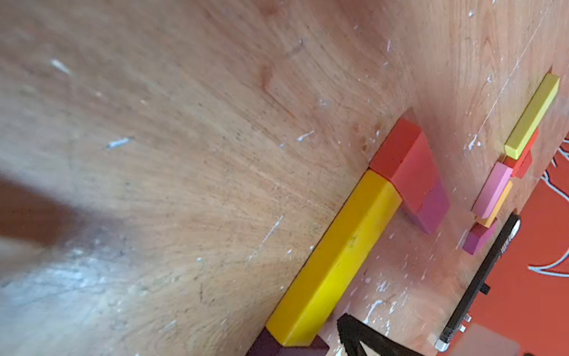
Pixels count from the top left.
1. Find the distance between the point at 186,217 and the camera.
12.5 cm or so.
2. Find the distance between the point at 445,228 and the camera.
35.0 cm or so.
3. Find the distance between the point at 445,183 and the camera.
28.9 cm or so.
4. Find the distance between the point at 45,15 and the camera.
7.9 cm or so.
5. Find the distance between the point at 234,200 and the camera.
13.6 cm or so.
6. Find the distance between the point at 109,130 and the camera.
9.7 cm or so.
